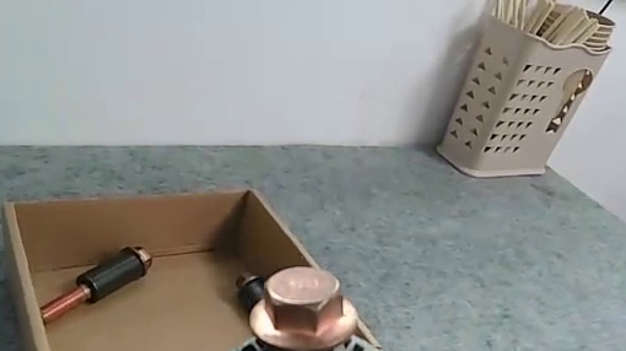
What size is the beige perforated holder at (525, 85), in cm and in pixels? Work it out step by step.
Real size ~ 15.7 cm
Opposite edges: (495, 176), (545, 41)
Apparent size = sqrt((545 - 495)**2 + (176 - 41)**2) = 144 px
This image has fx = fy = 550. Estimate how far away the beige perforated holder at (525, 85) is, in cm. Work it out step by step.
Depth = focal length * real size / apparent size = 550 * 15.7 / 144 = 60.0 cm
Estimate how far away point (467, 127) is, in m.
0.639
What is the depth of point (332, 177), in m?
0.538
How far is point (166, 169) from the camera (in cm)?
46.1
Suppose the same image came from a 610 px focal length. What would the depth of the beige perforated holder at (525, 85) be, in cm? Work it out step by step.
Depth = focal length * real size / apparent size = 610 * 15.7 / 144 = 66.5 cm
